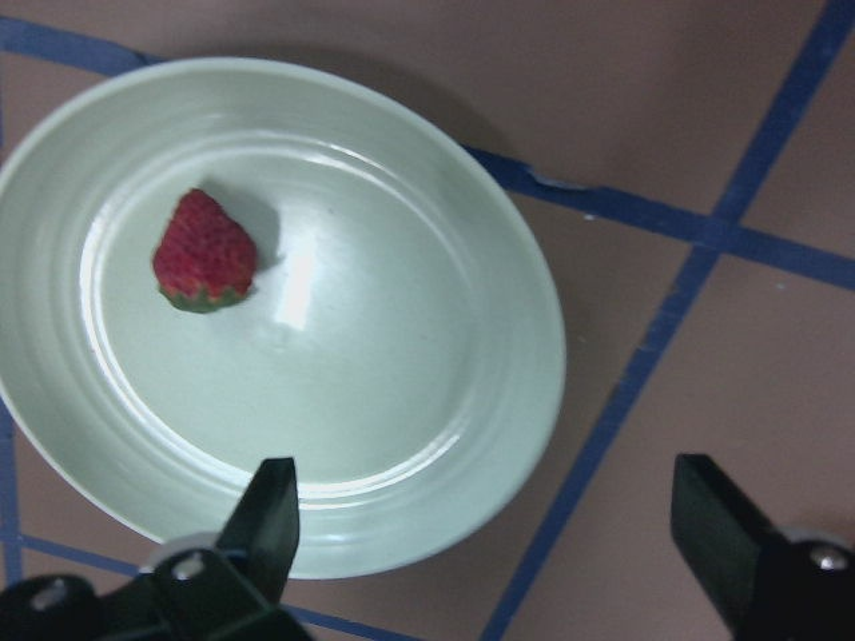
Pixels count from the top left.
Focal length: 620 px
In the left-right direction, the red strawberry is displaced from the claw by 3 inches left.
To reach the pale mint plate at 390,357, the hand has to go left.
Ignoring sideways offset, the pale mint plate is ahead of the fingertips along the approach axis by 3 inches.
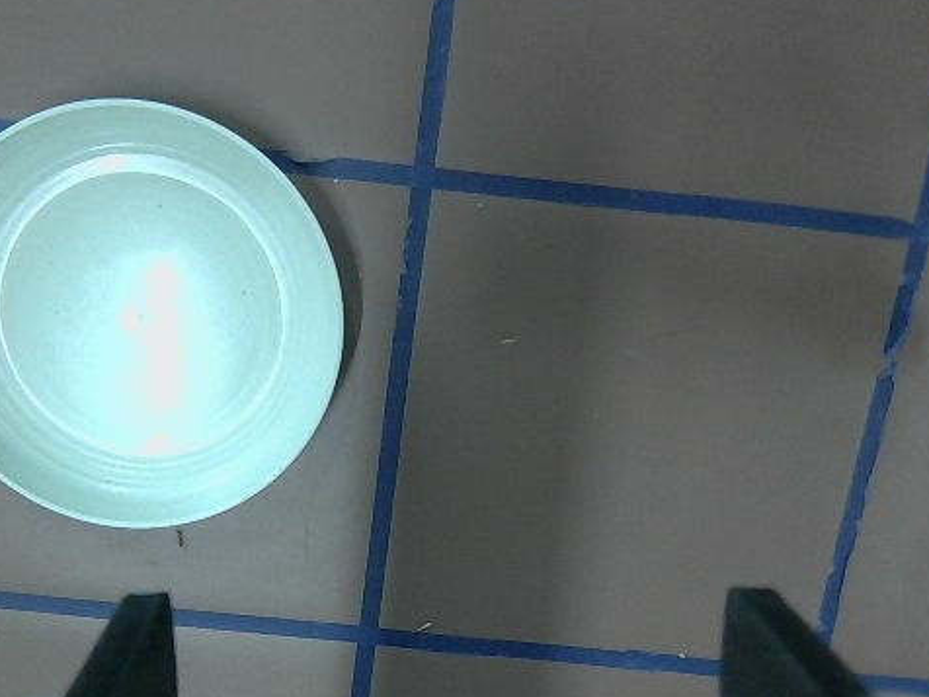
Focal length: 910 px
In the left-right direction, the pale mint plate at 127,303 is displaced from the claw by 5 inches left.
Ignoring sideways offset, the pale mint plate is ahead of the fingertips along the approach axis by 11 inches.
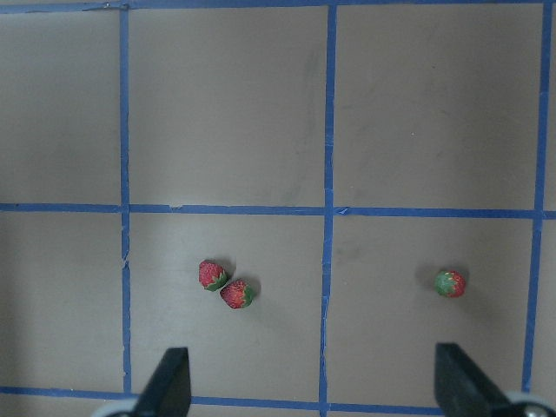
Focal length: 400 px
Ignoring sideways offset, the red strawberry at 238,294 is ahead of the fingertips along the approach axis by 11 inches.
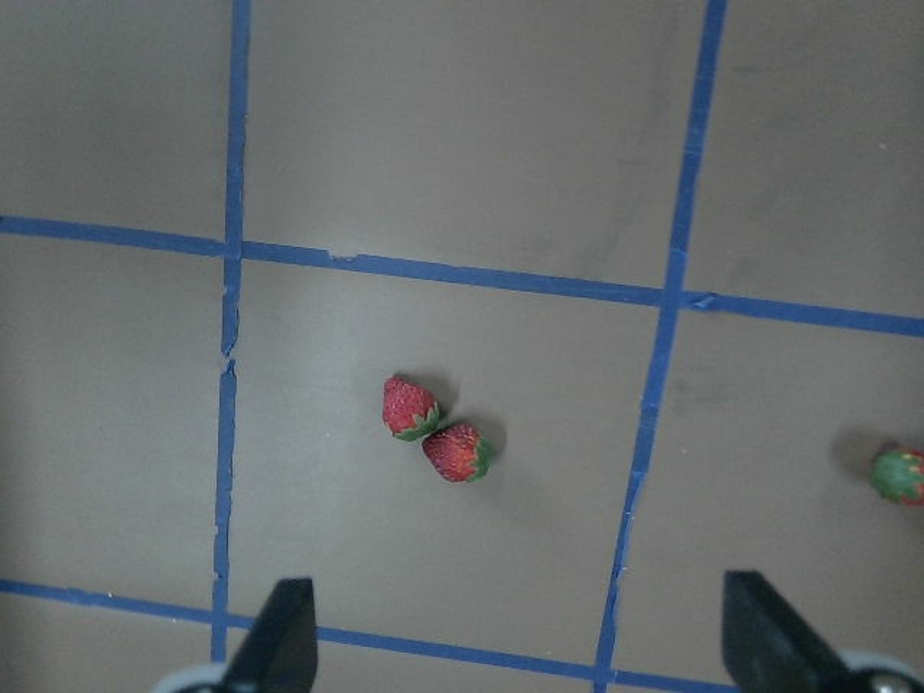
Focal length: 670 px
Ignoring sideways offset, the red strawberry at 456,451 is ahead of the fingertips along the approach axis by 8 inches.
